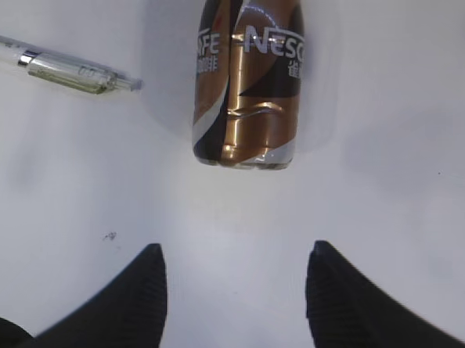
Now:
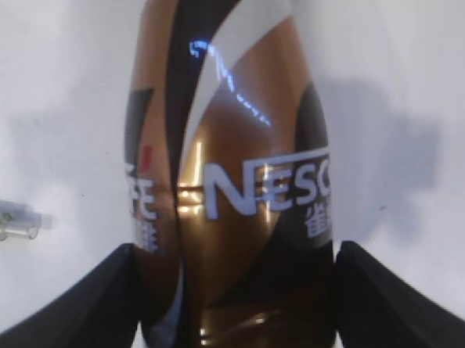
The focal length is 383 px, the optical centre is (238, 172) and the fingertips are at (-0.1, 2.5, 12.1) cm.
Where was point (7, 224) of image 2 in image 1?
[116, 80]
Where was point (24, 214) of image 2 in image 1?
[125, 77]
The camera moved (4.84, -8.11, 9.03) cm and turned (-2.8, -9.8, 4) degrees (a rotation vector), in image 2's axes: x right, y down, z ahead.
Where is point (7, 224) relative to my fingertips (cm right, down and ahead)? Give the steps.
Match in image 1: (116, 80)
Lens distortion: small
Corrected for the turn = (116, 80) rotated by (2.8, 9.8, -4) degrees = (178, 70)
Disparity in x = 178 - 7 = 171 px
Pixels from centre = 178 - 238 = -60 px
Depth = (focal length * move right - pixels from centre * move ahead) / disparity = (383 * 4.84 - (-60) * 9.03) / 171 = (1853.72 - (-541.8)) / 171 = 2395.52 / 171 = 14.0 cm
Right of the camera = (x - centre x) * depth / focal length = (7 - 238) * 14.0 / 383 = -8.4 cm
Down from the camera = (y - centre y) * depth / focal length = (224 - 172) * 14.0 / 383 = 1.9 cm
Offset = (right, down, depth) - fingertips = (-8.4, 1.9, 14.0) - (-0.1, 2.5, 12.1) = (-8.3, -0.6, 1.9) cm
Would the fingertips close on that exact spot? no
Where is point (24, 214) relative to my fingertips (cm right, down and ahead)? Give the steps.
Match in image 1: (125, 77)
Lens distortion: small
Corrected for the turn = (125, 77) rotated by (2.8, 9.8, -4) degrees = (186, 66)
Disparity in x = 186 - 24 = 162 px
Pixels from centre = 186 - 238 = -52 px
Depth = (focal length * move right - pixels from centre * move ahead) / disparity = (383 * 4.84 - (-52) * 9.03) / 162 = (1853.72 - (-469.56)) / 162 = 2323.28 / 162 = 14.3 cm
Right of the camera = (x - centre x) * depth / focal length = (24 - 238) * 14.3 / 383 = -8.0 cm
Down from the camera = (y - centre y) * depth / focal length = (214 - 172) * 14.3 / 383 = 1.6 cm
Offset = (right, down, depth) - fingertips = (-8.0, 1.6, 14.3) - (-0.1, 2.5, 12.1) = (-7.9, -0.9, 2.2) cm
Would the fingertips close on that exact spot? no
